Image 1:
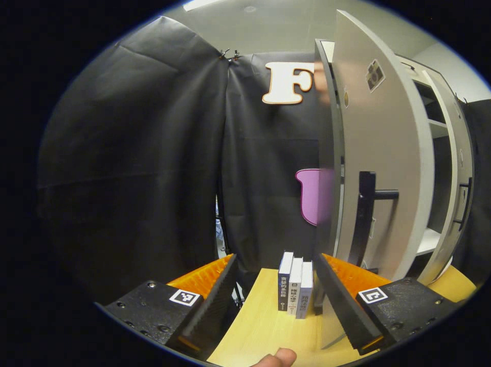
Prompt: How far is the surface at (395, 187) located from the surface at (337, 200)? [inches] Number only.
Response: 7.3

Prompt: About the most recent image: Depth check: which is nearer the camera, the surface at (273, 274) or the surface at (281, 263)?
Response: surface at (281, 263)

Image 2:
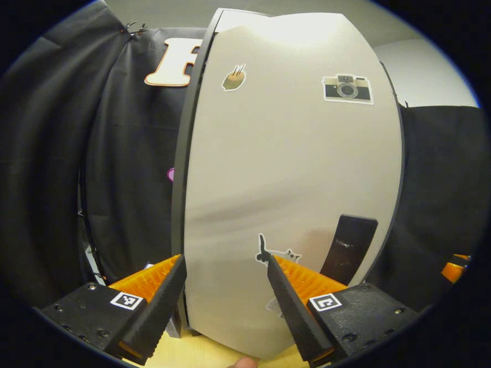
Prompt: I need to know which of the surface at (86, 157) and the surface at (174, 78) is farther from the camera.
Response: surface at (174, 78)

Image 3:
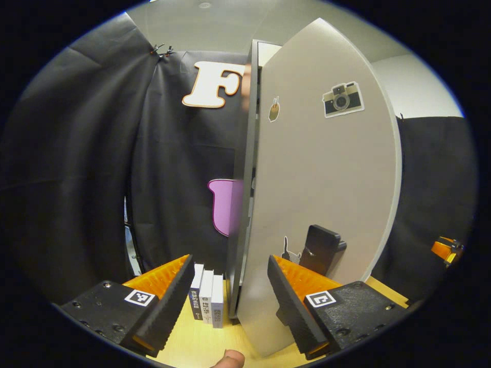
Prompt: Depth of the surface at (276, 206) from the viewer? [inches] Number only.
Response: 8.8

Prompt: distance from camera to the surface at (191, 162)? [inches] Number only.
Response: 24.9

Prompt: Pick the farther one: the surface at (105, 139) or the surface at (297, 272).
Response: surface at (105, 139)

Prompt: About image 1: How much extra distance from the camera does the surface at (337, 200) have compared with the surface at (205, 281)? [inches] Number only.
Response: 7.7

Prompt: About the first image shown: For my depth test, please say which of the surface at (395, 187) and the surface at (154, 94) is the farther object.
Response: surface at (154, 94)

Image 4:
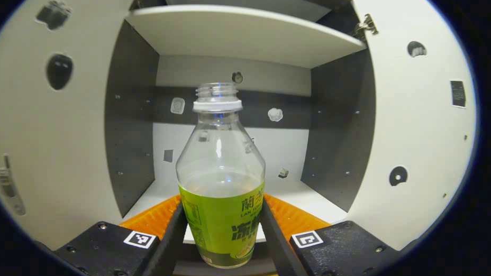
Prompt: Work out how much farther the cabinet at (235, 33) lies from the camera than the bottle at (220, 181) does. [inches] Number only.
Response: 7.3

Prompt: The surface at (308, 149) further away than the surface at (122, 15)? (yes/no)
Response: Yes.

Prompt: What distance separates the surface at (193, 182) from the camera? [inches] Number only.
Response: 3.9

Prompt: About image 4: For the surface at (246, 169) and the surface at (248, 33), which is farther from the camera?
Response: surface at (248, 33)

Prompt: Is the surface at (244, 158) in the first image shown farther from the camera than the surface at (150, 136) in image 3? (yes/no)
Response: Yes.

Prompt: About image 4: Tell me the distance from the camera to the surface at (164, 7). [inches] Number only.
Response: 6.8

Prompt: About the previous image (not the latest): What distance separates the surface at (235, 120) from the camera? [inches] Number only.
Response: 24.5

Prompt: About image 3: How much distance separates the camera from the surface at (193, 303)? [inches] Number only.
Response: 14.2

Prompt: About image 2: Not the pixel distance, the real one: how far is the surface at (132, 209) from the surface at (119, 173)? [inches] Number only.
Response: 6.2

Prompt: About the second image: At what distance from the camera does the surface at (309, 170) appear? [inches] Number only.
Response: 6.5

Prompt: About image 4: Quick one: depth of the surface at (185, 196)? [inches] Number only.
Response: 4.1

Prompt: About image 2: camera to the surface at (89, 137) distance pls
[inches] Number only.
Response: 16.5

